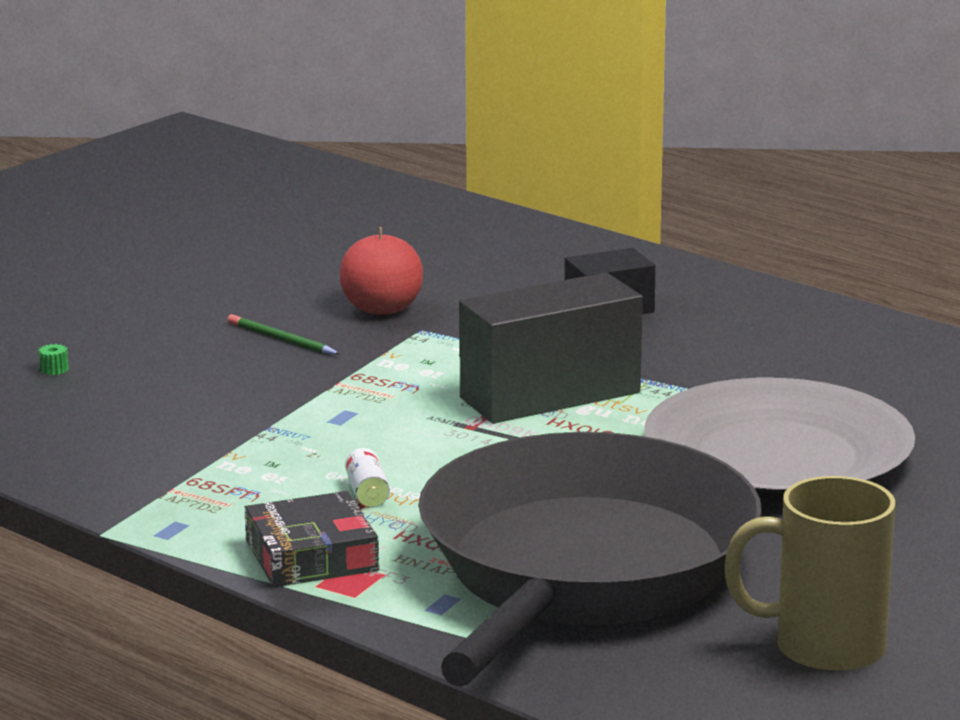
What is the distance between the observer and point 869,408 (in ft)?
6.909

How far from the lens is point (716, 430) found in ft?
6.898

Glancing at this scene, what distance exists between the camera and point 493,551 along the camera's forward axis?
75.41 inches

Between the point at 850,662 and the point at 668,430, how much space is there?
1.171ft

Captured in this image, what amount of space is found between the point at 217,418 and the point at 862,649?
1.997 feet

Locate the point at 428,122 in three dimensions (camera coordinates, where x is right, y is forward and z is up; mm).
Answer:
(-101, 5295, 465)

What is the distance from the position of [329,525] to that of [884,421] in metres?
0.462

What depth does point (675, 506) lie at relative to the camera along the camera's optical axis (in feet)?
6.468

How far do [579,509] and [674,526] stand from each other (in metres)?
0.073

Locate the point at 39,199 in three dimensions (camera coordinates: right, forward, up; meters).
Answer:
(-0.426, 2.617, 0.155)

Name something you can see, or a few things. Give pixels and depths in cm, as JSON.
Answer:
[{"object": "pen", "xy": [281, 335], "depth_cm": 228.2}, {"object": "mug", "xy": [826, 571], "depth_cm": 173.9}]

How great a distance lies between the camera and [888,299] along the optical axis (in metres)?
4.539

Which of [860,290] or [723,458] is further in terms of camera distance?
[860,290]

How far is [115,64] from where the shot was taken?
529.0cm

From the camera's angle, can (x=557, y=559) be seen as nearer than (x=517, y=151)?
Yes

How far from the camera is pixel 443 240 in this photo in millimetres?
2508

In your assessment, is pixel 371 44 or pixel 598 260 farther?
pixel 371 44

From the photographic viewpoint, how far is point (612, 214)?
3.331 meters
